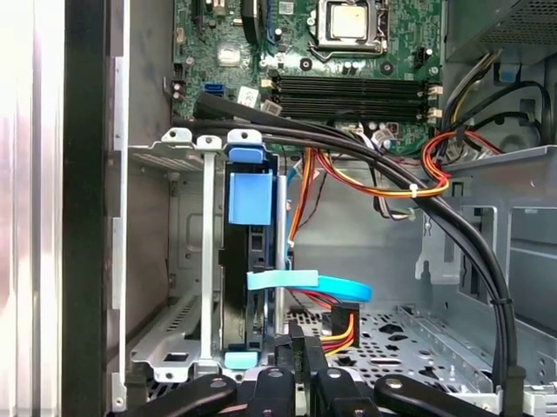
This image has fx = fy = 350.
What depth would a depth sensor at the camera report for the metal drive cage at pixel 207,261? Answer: 178 mm
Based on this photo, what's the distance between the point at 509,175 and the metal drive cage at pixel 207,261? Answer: 199 mm
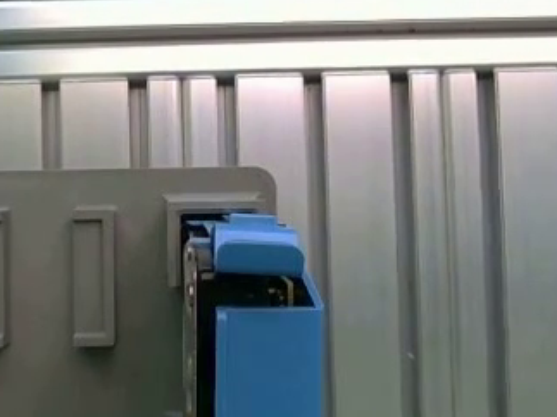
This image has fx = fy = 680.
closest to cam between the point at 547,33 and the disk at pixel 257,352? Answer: the disk at pixel 257,352
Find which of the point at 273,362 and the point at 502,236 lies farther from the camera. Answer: the point at 502,236
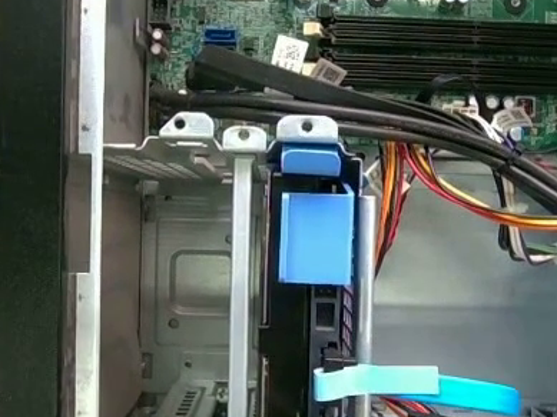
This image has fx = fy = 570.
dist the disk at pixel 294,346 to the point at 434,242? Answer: 178 mm
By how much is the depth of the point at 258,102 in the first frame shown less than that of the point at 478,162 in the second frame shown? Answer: 59 mm
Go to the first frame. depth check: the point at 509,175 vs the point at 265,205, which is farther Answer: the point at 509,175
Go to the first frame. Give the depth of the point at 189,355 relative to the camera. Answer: 189 mm
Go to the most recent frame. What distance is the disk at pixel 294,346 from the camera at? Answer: 165 mm
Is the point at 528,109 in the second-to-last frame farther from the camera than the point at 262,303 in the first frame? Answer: yes
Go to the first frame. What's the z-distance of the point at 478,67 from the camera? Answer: 304 mm
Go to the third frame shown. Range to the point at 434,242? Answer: 321 mm
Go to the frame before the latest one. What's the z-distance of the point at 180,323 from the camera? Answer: 297 mm
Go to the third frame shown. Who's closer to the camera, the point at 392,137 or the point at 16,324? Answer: the point at 16,324
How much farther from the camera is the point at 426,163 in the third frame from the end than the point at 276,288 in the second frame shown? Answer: 157 mm
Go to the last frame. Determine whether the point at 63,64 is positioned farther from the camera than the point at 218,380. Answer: no
